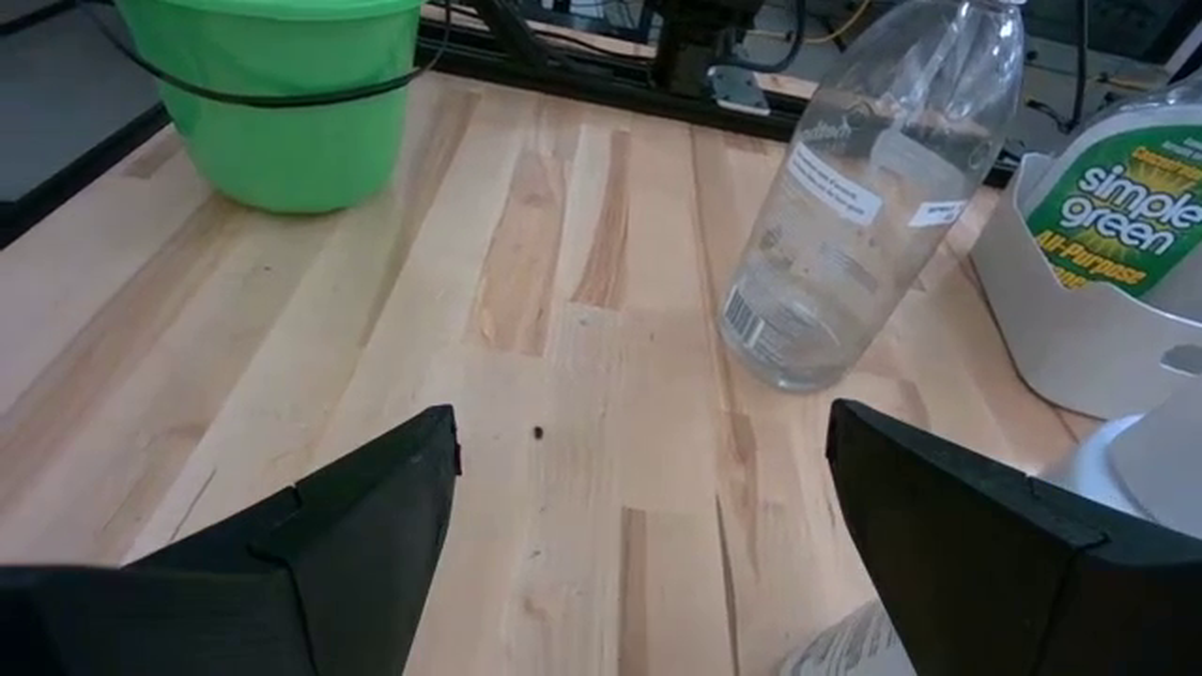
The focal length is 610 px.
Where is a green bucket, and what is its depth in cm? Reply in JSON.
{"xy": [297, 160], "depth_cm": 32.6}
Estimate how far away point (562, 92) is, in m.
0.555
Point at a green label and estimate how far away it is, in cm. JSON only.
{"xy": [1116, 218], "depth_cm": 40.3}
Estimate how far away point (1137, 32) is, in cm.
432.8
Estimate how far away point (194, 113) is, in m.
0.303
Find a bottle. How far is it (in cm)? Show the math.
Pixel: (898, 134)
Endpoints: (794, 136), (952, 221)
Apparent size = √((952 - 794)² + (221 - 136)²) = 179 px
Real size ≈ 7.6 cm
Distance = focal length × real size / apparent size = 610 × 7.6 / 179 = 25.9 cm
